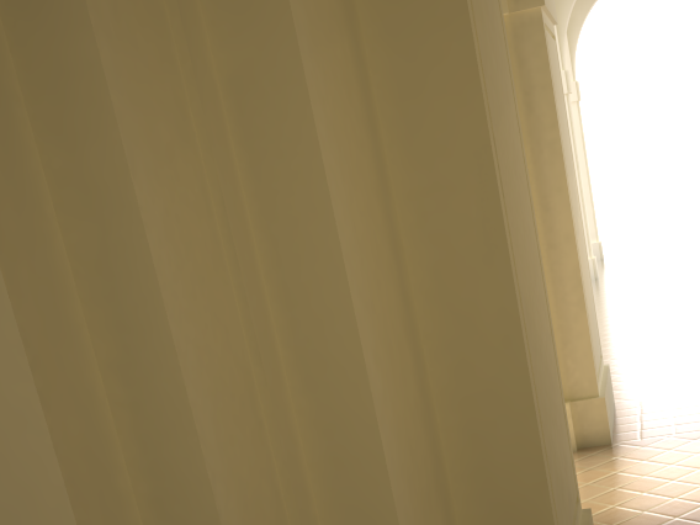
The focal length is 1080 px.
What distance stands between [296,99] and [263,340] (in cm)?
81

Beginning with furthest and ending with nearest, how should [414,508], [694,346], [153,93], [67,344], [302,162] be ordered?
[694,346] → [414,508] → [302,162] → [153,93] → [67,344]

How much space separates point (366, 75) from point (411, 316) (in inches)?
39.1

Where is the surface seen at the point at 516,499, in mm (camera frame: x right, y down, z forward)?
(759, 1067, 4817)

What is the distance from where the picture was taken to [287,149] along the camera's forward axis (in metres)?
3.88

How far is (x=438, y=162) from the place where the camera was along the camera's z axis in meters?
4.76

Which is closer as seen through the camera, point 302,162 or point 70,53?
point 70,53

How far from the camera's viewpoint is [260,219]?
3.93 m

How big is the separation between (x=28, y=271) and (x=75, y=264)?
223mm

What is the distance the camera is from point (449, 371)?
4.84 metres

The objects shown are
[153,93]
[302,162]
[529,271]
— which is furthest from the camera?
[529,271]

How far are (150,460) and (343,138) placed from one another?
4.85 feet

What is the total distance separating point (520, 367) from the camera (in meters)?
4.75

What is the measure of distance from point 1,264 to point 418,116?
2246 millimetres

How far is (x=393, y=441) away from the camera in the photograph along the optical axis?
407cm

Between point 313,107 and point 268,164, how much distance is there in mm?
246

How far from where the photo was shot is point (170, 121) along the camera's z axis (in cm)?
355

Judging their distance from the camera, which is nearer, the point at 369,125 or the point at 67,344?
the point at 67,344

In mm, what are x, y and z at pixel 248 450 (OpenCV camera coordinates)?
(-341, 617, 3585)

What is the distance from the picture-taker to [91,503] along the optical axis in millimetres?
3082

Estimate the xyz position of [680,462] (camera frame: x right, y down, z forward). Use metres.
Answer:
(2.57, 1.52, 8.13)

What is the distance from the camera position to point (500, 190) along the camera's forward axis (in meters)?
4.77

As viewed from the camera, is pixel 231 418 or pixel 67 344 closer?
pixel 67 344
